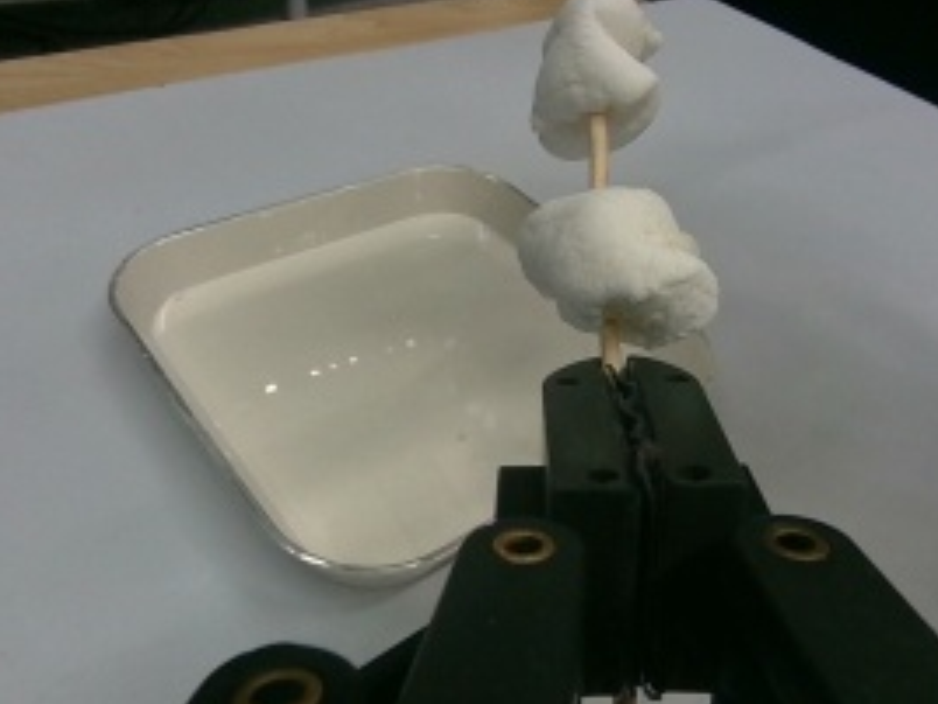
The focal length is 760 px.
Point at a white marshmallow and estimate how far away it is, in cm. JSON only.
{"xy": [607, 253], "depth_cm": 11.8}
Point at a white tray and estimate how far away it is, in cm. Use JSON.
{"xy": [337, 320], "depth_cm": 25.7}
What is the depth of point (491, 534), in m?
0.075
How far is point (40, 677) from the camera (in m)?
0.166
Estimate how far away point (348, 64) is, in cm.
39.7
